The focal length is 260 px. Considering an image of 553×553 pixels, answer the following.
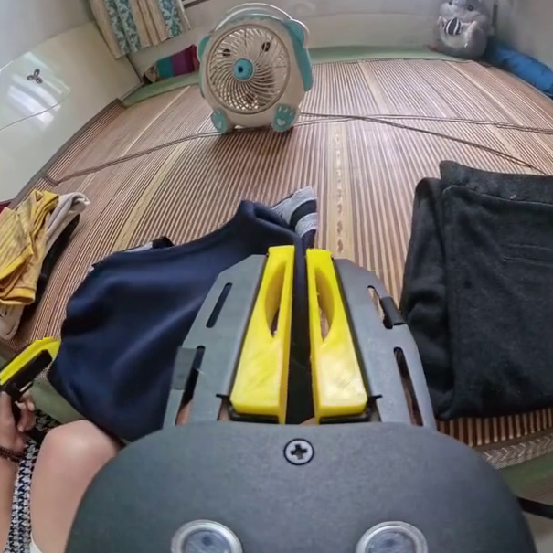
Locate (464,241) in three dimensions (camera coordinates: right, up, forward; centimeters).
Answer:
(25.3, 4.4, 28.4)

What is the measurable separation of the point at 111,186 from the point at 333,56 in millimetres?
1257

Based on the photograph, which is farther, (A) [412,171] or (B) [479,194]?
(A) [412,171]

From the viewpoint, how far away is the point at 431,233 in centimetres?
33.5

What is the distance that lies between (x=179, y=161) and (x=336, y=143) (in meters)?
0.439

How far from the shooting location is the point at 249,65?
0.514m

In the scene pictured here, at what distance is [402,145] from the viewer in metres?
0.485

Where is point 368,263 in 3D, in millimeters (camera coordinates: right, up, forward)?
(138, 19, 368)

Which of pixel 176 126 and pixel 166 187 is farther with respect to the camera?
pixel 176 126

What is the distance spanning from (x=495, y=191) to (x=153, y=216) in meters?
0.688

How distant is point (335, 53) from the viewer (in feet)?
3.475

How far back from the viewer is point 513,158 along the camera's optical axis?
0.389 meters

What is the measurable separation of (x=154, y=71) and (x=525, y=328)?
2.308 metres

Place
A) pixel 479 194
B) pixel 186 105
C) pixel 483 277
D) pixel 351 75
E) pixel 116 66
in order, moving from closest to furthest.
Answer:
pixel 483 277 < pixel 479 194 < pixel 351 75 < pixel 186 105 < pixel 116 66

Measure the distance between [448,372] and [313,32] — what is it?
1.805 metres

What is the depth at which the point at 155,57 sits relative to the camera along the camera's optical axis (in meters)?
1.315

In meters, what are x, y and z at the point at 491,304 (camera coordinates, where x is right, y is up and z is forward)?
(0.257, -0.040, 0.240)

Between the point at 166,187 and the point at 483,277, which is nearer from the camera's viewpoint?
the point at 483,277

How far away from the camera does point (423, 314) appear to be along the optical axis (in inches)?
11.02

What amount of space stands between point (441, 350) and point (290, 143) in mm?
569

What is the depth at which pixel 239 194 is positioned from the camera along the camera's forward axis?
1.724 ft

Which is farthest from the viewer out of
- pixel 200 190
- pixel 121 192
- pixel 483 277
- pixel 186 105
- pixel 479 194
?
pixel 186 105

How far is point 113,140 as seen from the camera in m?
1.008
